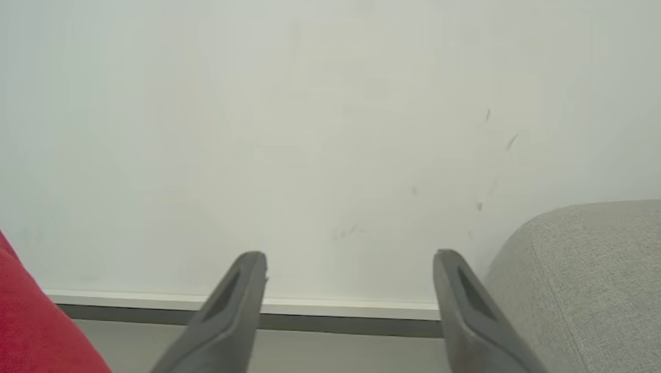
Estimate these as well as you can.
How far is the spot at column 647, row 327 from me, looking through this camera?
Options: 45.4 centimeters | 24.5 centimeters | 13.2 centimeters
24.5 centimeters
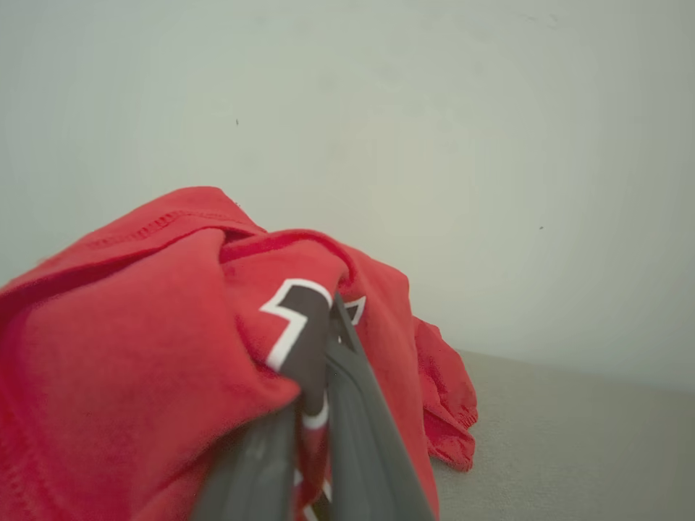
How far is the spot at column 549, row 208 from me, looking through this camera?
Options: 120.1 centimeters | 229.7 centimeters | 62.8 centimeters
62.8 centimeters
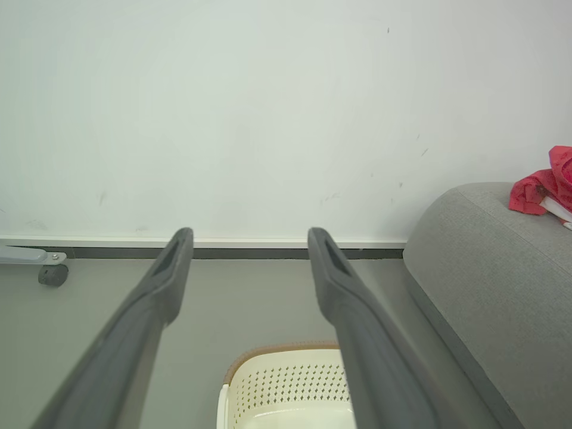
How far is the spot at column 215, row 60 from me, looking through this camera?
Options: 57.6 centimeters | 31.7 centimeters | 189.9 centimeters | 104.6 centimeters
57.6 centimeters
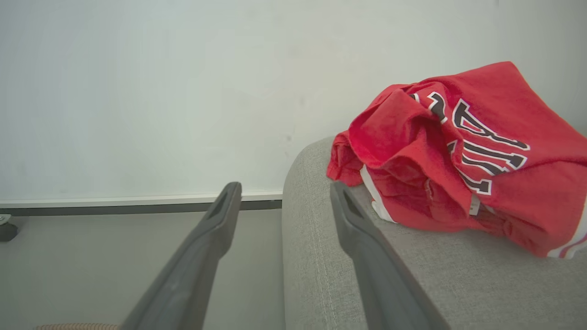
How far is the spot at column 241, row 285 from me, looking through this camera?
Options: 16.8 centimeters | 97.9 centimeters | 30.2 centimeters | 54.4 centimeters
54.4 centimeters
